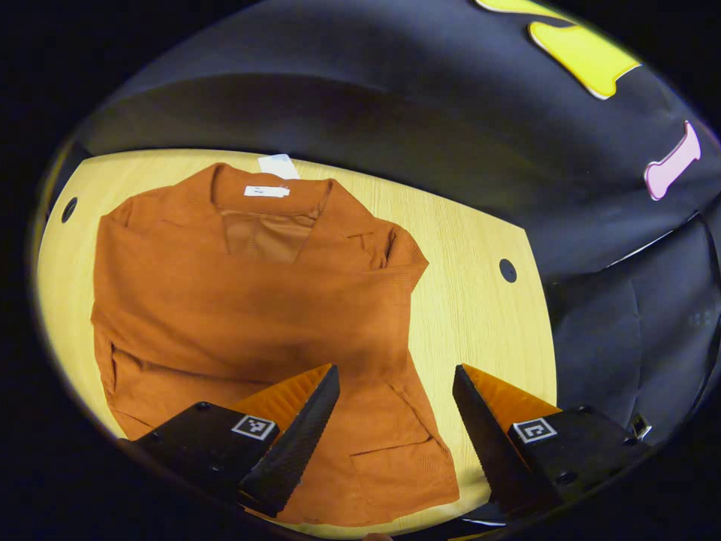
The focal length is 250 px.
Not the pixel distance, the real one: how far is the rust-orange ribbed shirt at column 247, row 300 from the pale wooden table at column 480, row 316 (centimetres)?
31.5 centimetres
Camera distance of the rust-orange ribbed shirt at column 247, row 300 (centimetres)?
21.3 centimetres
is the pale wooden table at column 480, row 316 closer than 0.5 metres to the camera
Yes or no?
yes
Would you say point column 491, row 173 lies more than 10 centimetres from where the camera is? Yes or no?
yes
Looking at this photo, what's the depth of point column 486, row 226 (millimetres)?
408 millimetres
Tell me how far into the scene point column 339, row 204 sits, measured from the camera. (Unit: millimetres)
290 millimetres
